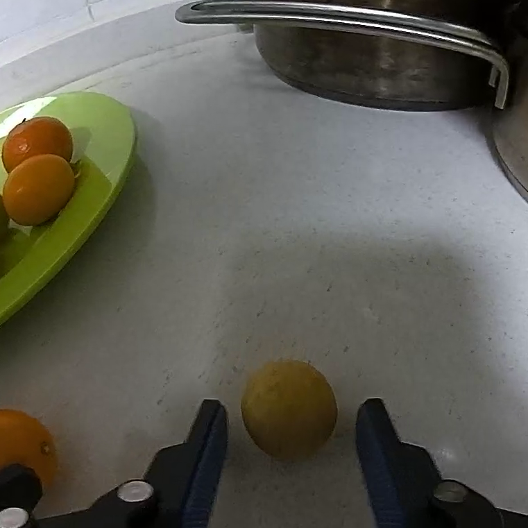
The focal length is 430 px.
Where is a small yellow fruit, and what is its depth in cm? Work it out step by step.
Pixel: (289, 405)
Edge pixels: (252, 373), (324, 444)
Span in pixels = sqrt((324 - 252)**2 + (444 - 373)**2) = 101 px
Actual span ~ 2.8 cm
Distance = focal length * actual span / span in pixels = 430 * 2.8 / 101 = 11.9 cm
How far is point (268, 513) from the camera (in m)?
0.113
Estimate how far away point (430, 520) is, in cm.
7.2
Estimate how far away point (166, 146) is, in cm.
22.7
